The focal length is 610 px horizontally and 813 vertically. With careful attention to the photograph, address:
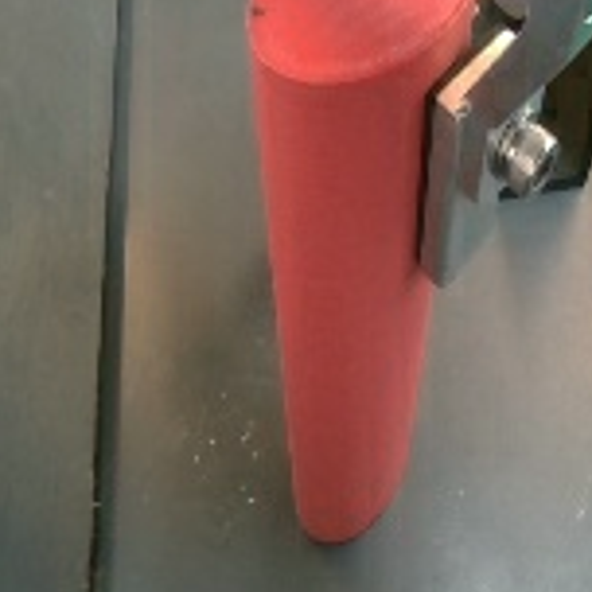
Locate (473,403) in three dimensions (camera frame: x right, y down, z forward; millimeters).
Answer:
(71, 32, 238)

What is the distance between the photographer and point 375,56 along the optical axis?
0.340 ft

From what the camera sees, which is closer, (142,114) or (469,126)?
(469,126)

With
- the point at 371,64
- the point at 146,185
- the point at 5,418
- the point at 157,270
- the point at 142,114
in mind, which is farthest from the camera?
the point at 142,114

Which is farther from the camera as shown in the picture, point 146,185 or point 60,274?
point 146,185

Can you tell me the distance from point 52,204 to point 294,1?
17.8 centimetres

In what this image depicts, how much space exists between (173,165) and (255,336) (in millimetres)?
89

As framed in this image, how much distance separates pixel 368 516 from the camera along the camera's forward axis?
20.9 cm

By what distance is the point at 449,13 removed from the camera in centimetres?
10.8

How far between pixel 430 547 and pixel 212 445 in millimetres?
87

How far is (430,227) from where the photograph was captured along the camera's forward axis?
129mm

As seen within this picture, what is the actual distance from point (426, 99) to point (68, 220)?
0.193m

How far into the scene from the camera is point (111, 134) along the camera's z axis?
30.7 centimetres

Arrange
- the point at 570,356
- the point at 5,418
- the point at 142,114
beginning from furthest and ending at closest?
the point at 142,114 > the point at 570,356 > the point at 5,418

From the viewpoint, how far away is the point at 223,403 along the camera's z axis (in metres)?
0.245

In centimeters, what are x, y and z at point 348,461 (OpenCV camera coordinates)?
(1.6, 3.7, 17.9)

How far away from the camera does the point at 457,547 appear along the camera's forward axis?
0.697 ft

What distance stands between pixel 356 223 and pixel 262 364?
0.136 meters

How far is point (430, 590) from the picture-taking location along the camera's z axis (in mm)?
207

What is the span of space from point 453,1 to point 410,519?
0.493ft

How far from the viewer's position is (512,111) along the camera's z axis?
10.8cm

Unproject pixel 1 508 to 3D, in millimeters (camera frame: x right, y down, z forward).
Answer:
(-91, 50, 199)
